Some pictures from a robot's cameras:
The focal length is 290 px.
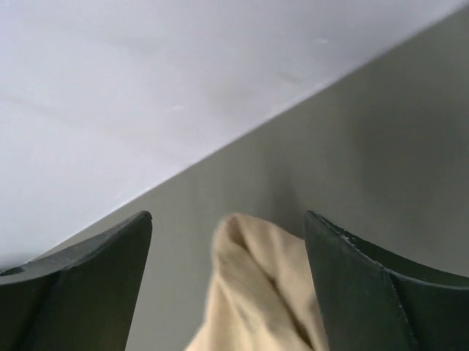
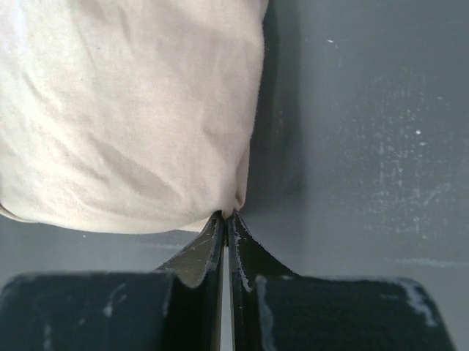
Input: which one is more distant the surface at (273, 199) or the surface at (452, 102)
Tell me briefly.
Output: The surface at (273, 199).
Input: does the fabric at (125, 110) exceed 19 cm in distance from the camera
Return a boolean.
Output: false
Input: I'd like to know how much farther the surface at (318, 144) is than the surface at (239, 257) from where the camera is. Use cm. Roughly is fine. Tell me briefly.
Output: by 5 cm
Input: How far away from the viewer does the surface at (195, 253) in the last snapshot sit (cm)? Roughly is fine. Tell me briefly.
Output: Estimated at 9 cm.
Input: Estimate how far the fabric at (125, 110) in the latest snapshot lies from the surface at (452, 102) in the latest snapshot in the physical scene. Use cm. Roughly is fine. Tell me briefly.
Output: It comes to 14 cm.
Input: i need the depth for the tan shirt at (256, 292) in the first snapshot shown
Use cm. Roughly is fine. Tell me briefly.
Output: Estimated at 17 cm.
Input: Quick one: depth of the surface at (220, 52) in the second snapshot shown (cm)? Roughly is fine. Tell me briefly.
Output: 12 cm or so.
